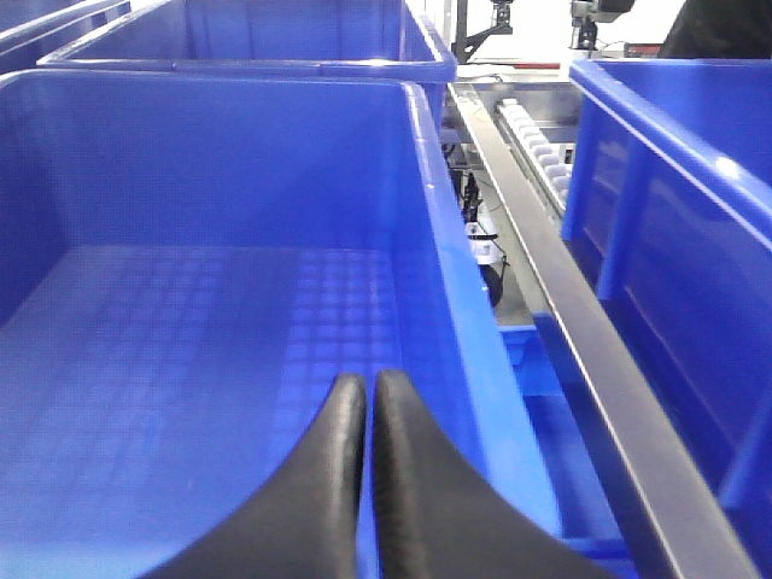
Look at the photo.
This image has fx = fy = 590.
From the fingertips, the distance to the blue bin located at <180, 326> comes to 371 millimetres.
